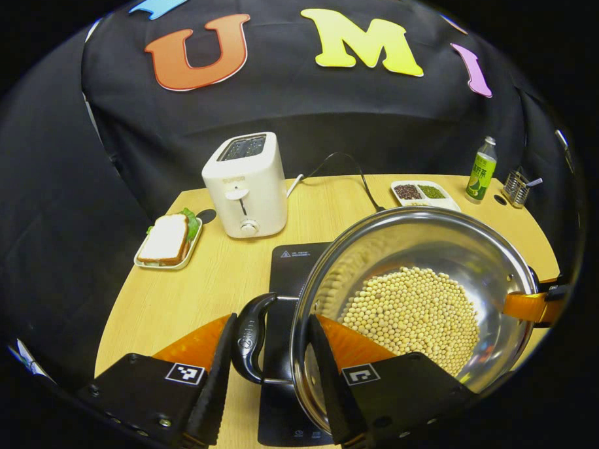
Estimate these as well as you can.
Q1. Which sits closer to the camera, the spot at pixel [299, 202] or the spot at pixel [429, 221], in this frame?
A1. spot at pixel [429, 221]

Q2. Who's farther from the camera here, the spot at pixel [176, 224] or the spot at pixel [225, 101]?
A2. spot at pixel [225, 101]

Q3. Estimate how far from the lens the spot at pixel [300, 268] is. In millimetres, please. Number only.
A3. 264

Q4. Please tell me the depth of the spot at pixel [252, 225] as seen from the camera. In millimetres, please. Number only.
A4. 341

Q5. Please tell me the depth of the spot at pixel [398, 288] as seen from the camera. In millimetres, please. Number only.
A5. 194

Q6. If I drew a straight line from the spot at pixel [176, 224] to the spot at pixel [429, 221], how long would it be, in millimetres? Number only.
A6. 412

